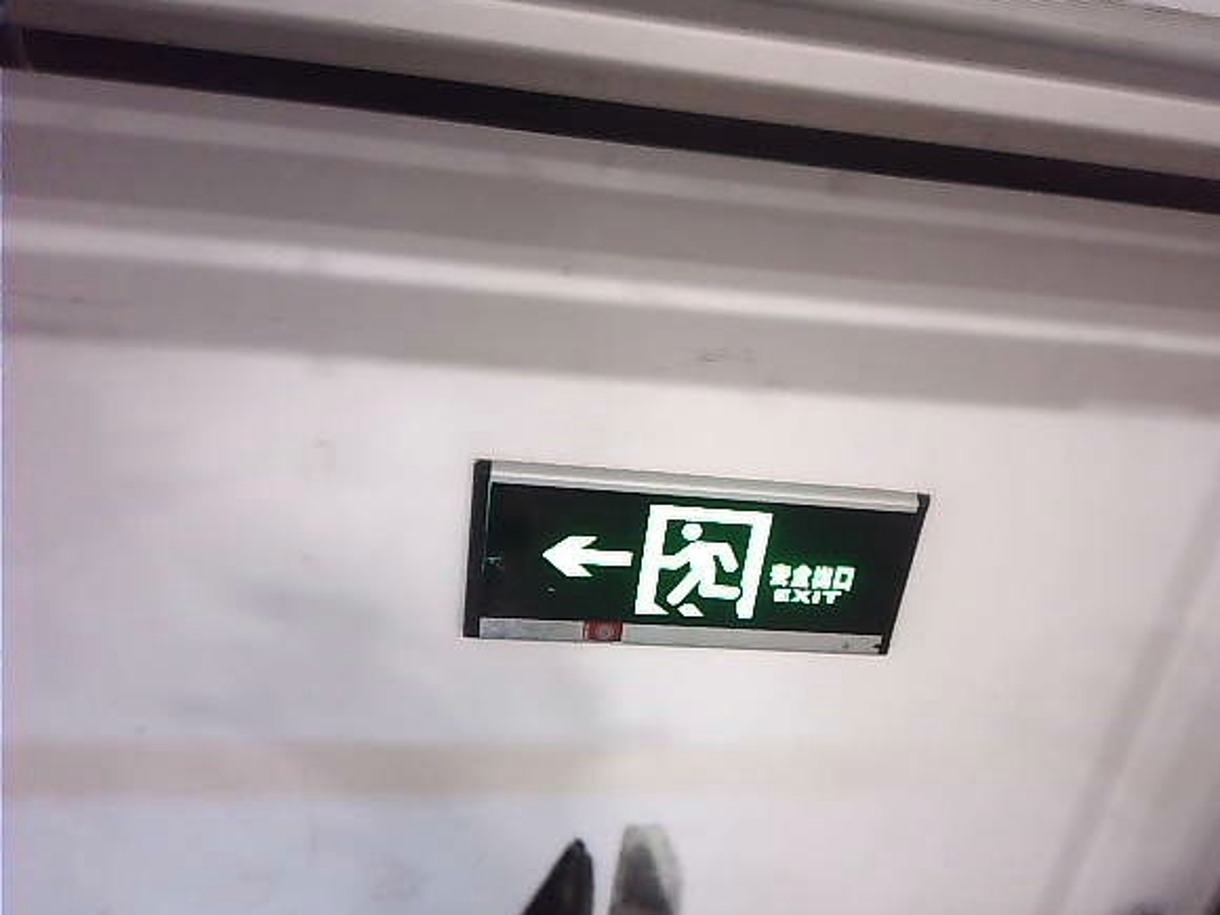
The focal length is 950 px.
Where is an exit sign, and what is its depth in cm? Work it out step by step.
Pixel: (585, 556)
Edges: (472, 548), (906, 580)
Apparent size = √((906 − 472)² + (580 − 548)²) = 435 px
Physical size ≈ 38.3 cm
Distance from the camera = focal length × physical size ÷ apparent size = 950 × 38.3 ÷ 435 = 83.6 cm
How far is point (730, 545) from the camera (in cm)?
81.1
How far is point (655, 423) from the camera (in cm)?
75.6
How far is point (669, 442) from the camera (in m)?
0.77
